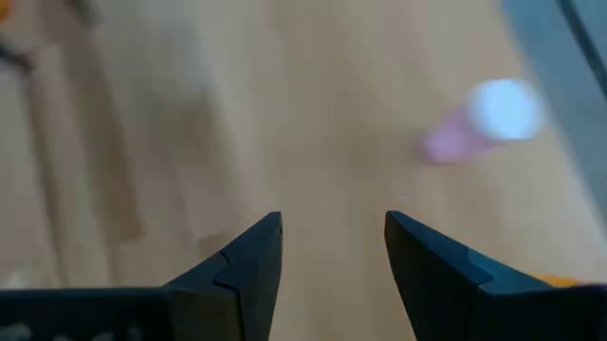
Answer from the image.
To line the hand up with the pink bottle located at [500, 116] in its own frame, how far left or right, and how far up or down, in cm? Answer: right by 6.6 centimeters, then up by 3.3 centimeters
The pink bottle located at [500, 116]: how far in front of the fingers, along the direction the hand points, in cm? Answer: 2.6 centimeters
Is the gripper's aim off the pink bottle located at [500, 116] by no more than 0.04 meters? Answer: no
